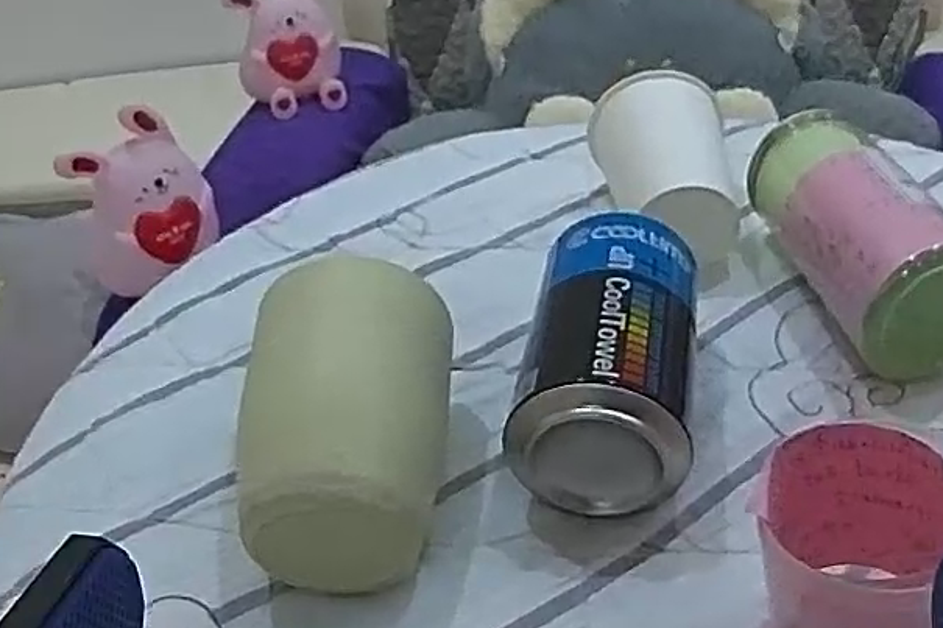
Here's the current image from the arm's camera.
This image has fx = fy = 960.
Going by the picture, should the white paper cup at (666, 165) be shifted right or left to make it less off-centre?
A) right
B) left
B) left
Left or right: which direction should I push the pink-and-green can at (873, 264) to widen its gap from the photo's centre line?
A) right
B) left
A) right
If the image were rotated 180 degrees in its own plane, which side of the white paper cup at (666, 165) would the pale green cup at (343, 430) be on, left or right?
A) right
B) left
A) right
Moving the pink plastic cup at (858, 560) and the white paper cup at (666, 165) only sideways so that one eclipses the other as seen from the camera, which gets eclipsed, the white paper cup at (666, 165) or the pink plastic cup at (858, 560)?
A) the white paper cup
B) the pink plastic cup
A) the white paper cup
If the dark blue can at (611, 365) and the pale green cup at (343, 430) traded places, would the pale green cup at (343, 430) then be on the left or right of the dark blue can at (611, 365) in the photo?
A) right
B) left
A) right
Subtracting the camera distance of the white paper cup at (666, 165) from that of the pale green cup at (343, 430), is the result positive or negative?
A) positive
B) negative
B) negative
